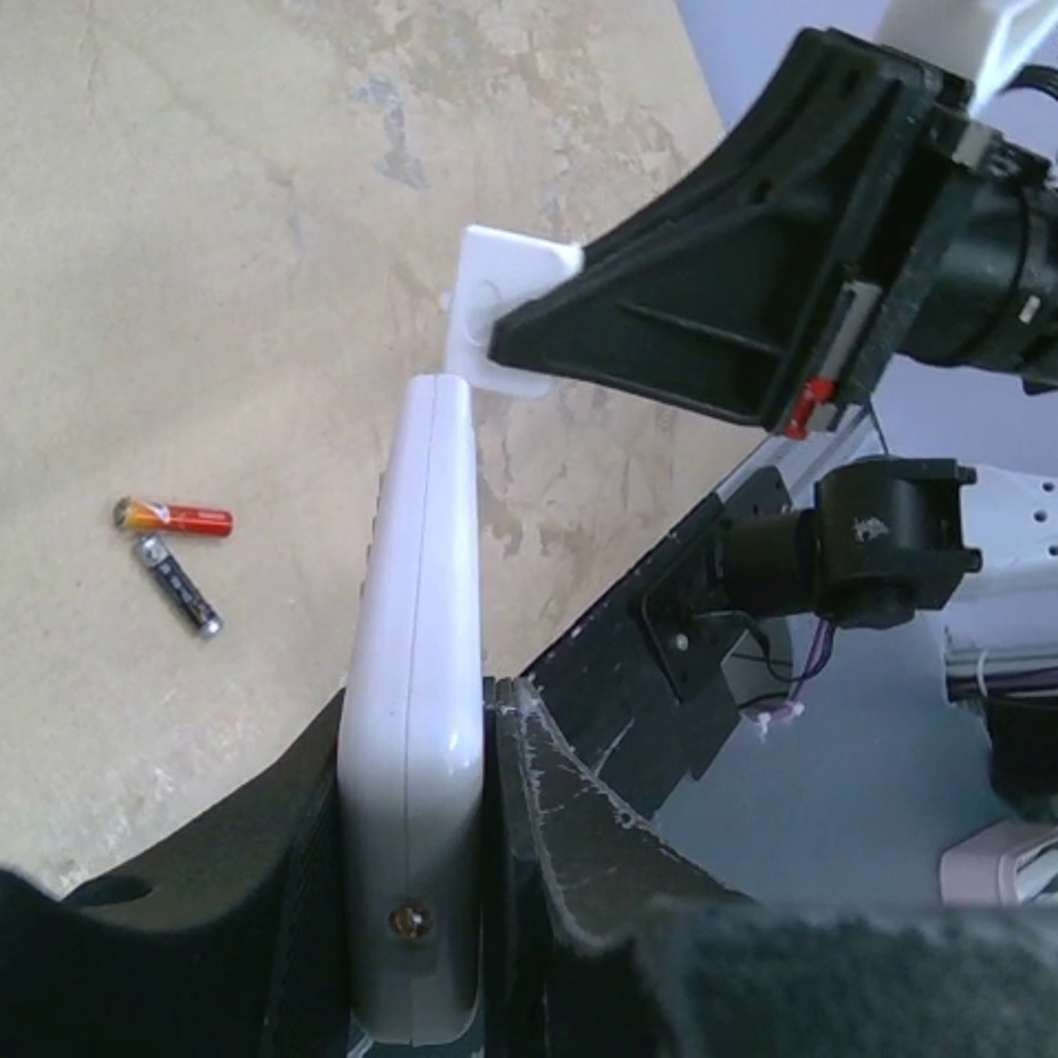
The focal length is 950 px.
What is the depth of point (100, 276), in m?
0.348
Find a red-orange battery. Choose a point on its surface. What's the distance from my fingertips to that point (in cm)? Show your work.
Where the fingertips would meet: pixel (439, 693), depth ≈ 14.8 cm
Red-orange battery: pixel (142, 516), depth ≈ 33.5 cm
Forward = object depth − fingertip depth = 33.5 − 14.8 = 18.7 cm
Right of the fingertips ≈ -11.6 cm
Down from the fingertips ≈ -3.1 cm
Straight-line distance = √(forward² + right² + down²) = √(18.7² + (-11.6)² + (-3.1)²) = 22.2 cm
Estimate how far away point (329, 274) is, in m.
0.424
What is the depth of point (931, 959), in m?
0.033
